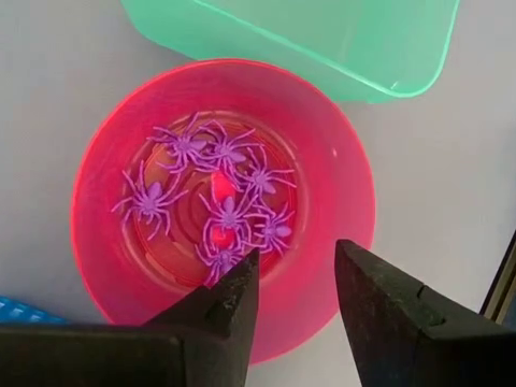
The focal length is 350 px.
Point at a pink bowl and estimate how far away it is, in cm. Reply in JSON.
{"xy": [103, 184], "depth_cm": 13.3}
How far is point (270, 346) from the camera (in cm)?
14.8
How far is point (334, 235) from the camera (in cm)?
16.5
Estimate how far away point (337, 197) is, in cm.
16.2
